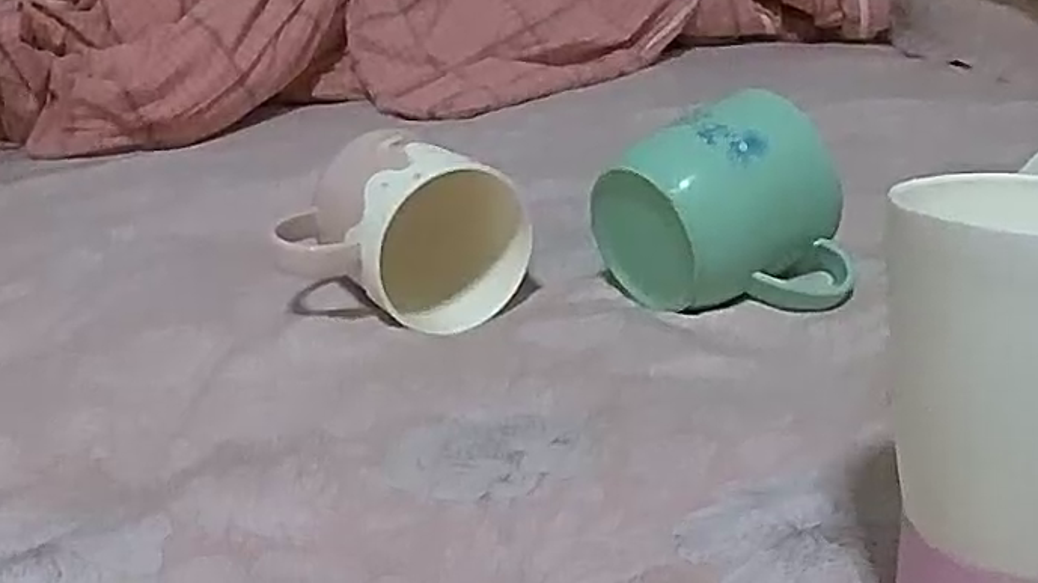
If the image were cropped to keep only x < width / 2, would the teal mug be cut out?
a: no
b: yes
b

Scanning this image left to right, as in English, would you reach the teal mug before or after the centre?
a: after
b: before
a

